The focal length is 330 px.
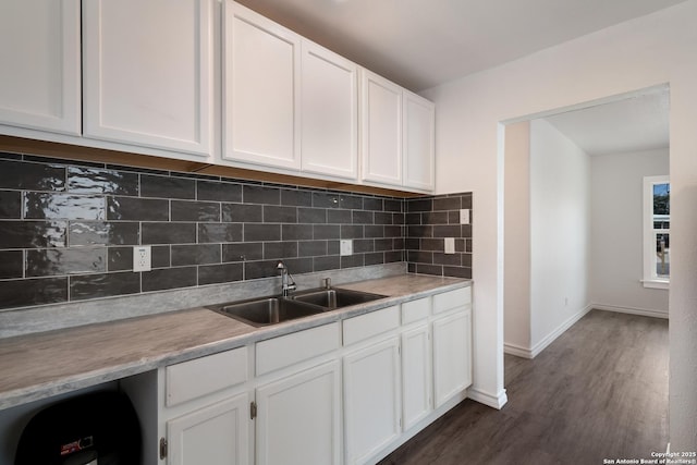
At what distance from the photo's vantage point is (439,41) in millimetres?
2107

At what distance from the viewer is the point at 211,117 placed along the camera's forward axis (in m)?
1.45

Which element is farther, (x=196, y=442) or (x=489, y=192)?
(x=489, y=192)

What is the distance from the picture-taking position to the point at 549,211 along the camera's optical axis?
3938mm

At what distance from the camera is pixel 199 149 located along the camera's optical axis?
1.41 meters

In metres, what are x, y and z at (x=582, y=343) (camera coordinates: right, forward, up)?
(2.73, 3.86, -1.30)

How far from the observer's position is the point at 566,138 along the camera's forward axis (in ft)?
14.7

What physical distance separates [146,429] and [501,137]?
8.83 feet

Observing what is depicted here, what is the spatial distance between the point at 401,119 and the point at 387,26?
2.05 feet

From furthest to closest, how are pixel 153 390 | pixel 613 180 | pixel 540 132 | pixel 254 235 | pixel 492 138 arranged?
pixel 613 180
pixel 540 132
pixel 492 138
pixel 254 235
pixel 153 390

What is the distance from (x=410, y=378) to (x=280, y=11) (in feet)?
7.32

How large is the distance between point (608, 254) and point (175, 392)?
21.3 feet

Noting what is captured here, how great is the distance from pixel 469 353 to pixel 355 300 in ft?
3.59

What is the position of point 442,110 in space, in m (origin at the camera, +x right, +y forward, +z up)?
(0.78, 2.75, 1.02)

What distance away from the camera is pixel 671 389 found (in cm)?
174

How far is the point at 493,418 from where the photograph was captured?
2320 millimetres

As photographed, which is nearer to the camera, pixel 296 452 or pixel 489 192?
pixel 296 452

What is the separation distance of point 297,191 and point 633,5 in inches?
83.5

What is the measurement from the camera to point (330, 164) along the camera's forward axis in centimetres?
194

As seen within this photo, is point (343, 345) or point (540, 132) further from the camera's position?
point (540, 132)

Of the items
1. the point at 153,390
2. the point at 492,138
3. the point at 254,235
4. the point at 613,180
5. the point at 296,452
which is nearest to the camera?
the point at 153,390

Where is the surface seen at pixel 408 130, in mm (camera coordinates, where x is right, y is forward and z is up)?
(455, 2488, 771)

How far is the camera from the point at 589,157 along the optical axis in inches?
217
